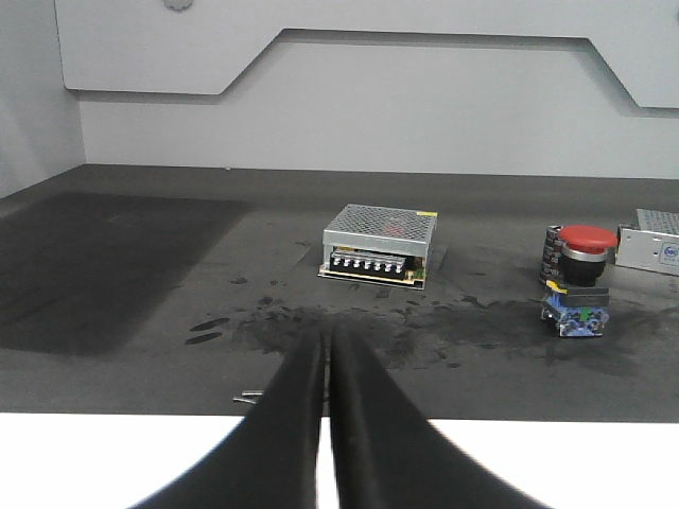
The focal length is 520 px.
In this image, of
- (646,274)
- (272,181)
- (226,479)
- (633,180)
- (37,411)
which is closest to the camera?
(226,479)

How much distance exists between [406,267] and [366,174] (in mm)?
497

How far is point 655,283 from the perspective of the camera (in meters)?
0.495

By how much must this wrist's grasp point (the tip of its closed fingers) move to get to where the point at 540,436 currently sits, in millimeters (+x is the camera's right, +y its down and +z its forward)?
(96, 63, 120)

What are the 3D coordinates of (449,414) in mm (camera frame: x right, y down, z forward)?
(68, 104, 298)

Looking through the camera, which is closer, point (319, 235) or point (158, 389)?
point (158, 389)

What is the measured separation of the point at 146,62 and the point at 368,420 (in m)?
0.913

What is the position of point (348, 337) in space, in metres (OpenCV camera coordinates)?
(0.004, 0.023, 0.111)

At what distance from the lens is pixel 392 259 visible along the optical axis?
1.534ft

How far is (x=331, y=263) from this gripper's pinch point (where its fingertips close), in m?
0.357

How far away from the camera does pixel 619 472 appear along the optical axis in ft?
0.718

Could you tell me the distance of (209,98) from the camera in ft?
3.036

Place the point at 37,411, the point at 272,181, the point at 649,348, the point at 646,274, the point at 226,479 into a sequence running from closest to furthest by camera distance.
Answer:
the point at 226,479, the point at 37,411, the point at 649,348, the point at 646,274, the point at 272,181

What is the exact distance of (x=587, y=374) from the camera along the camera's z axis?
34.2 centimetres

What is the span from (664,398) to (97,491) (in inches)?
12.41

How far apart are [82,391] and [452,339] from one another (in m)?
0.244

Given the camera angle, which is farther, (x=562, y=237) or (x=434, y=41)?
(x=434, y=41)

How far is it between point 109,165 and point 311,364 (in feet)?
3.071

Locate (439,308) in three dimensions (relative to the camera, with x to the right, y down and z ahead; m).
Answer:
(0.090, 0.063, 0.429)

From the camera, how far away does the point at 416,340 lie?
376 millimetres

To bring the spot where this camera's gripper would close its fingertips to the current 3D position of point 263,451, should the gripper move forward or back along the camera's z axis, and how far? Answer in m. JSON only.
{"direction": "back", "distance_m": 0.049}

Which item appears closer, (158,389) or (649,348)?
(158,389)

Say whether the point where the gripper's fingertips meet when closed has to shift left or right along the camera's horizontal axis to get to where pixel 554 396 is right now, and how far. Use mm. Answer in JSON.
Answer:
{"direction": "right", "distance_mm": 135}

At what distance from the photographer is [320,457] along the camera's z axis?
0.732ft

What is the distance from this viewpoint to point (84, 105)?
92.5 cm

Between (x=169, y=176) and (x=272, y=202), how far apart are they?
235 mm

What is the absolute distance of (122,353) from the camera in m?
0.352
